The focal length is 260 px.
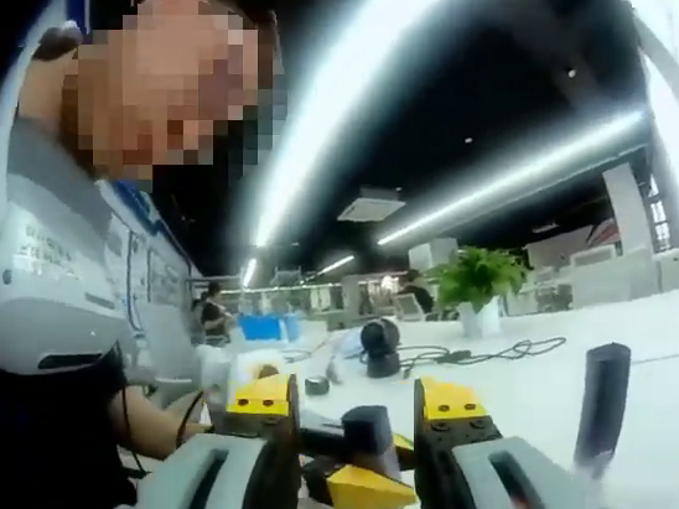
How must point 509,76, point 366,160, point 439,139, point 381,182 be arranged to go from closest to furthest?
1. point 509,76
2. point 439,139
3. point 366,160
4. point 381,182

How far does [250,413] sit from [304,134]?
279.6 centimetres

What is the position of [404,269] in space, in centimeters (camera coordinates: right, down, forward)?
(127.0, 29.4, 504.1)

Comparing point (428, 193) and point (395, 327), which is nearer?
point (395, 327)

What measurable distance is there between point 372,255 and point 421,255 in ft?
3.37

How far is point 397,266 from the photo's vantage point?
16.753ft

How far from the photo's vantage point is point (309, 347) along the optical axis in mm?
1160

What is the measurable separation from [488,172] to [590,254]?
227.3cm

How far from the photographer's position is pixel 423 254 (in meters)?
4.76

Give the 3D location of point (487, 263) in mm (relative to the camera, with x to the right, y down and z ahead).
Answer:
(454, 28, 719)

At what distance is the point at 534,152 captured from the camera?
2633 millimetres

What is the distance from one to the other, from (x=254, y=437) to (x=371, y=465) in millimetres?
92

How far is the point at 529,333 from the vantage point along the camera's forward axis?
63.1cm

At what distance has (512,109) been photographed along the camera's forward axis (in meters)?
2.02

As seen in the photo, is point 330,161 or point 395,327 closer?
point 395,327

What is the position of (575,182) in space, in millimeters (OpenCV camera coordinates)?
(4110, -1286, 3103)

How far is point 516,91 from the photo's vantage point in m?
1.76

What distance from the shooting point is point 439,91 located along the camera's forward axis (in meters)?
1.96

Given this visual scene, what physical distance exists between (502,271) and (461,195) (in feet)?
11.62

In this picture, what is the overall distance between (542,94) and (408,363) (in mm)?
2876

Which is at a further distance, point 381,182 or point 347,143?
point 381,182

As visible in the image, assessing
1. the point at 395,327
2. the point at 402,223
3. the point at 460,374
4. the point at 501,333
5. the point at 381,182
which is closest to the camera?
the point at 460,374

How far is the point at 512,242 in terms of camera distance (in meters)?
4.33
